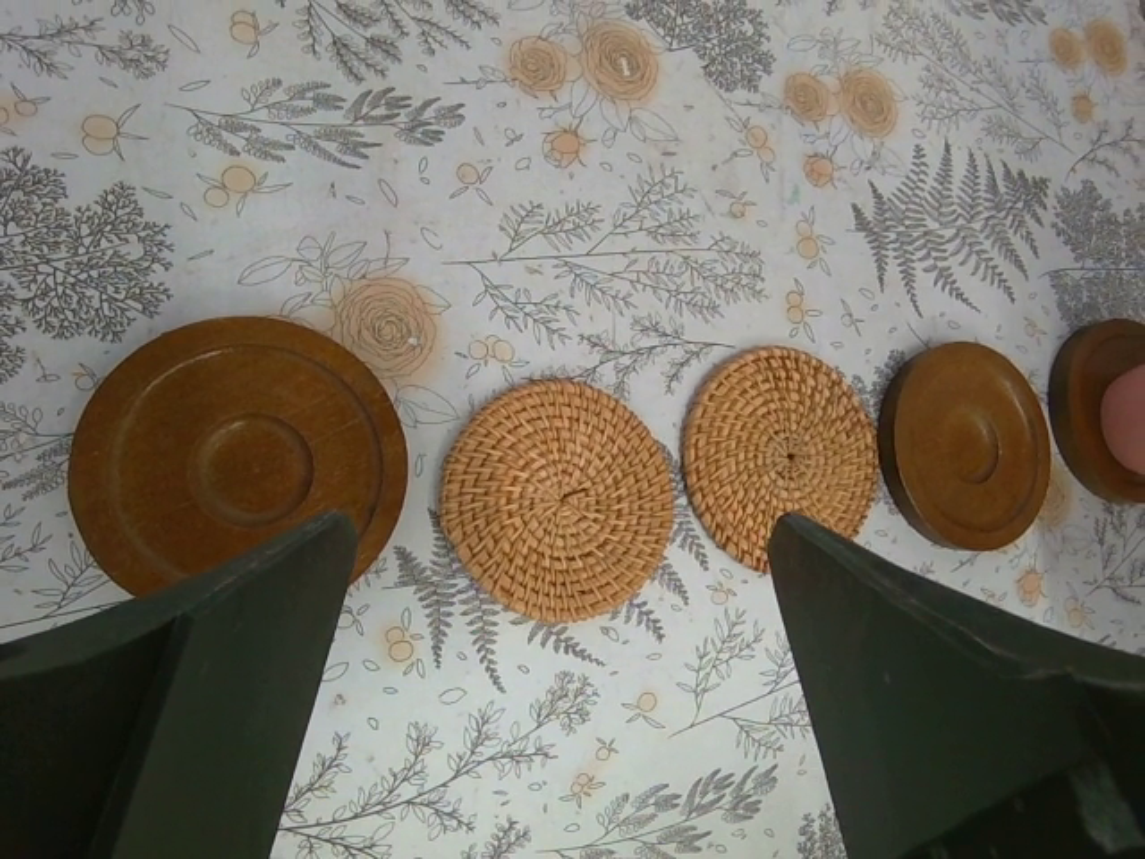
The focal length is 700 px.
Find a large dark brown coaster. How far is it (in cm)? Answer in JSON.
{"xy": [1102, 349], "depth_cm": 39.8}
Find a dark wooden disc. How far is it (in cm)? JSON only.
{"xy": [240, 428], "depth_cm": 24.6}
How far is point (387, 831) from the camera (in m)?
0.25
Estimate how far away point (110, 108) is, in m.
0.25
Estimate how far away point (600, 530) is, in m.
0.29
